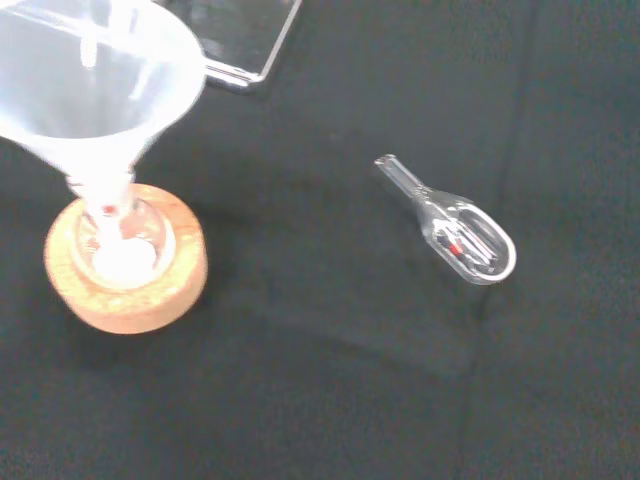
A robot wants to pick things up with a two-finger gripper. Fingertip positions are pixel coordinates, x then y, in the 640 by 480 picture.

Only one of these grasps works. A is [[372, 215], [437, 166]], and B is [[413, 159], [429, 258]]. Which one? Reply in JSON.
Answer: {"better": "A", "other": "slips"}

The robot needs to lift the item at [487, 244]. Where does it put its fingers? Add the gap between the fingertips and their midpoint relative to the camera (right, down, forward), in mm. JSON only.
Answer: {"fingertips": [[403, 243], [473, 194]], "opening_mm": 62, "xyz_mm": [73, -14, 381]}

